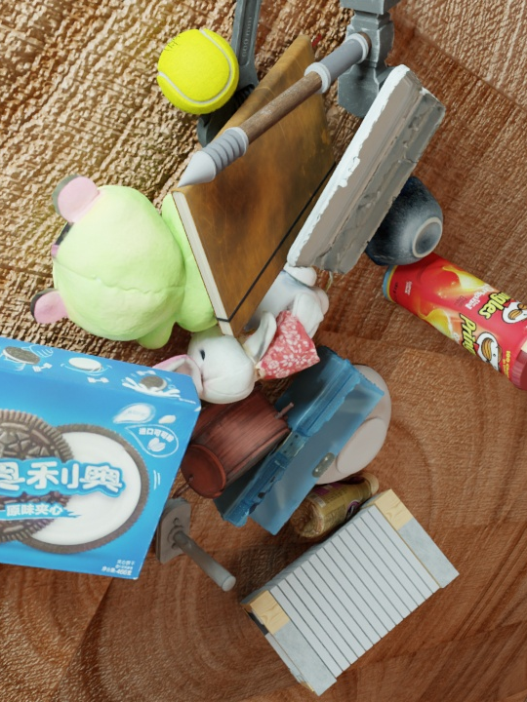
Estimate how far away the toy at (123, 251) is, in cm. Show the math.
Edges: (47, 288), (215, 326)
Real size: about 15.0 cm
Size in pixels = sqrt((215 - 47)^2 + (326 - 288)^2) = 172 px
Focal length: about 900 px
Depth = focal length * real size / size in pixels = 900 * 15.0 / 172 = 78.5 cm
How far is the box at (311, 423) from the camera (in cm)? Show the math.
Edges: (350, 363), (233, 525)
Real size: about 23.8 cm
Size in pixels = sqrt((350 - 233)^2 + (525 - 363)^2) = 200 px
Depth = focal length * real size / size in pixels = 900 * 23.8 / 200 = 107.1 cm
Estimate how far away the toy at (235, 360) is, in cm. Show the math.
Edges: (155, 369), (304, 324)
Real size: about 15.3 cm
Size in pixels = sqrt((304 - 155)^2 + (369 - 324)^2) = 156 px
Depth = focal length * real size / size in pixels = 900 * 15.3 / 156 = 88.3 cm
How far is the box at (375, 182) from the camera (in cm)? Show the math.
Edges: (412, 72), (302, 267)
Real size: about 21.9 cm
Size in pixels = sqrt((412 - 302)^2 + (267 - 72)^2) = 224 px
Depth = focal length * real size / size in pixels = 900 * 21.9 / 224 = 88.0 cm
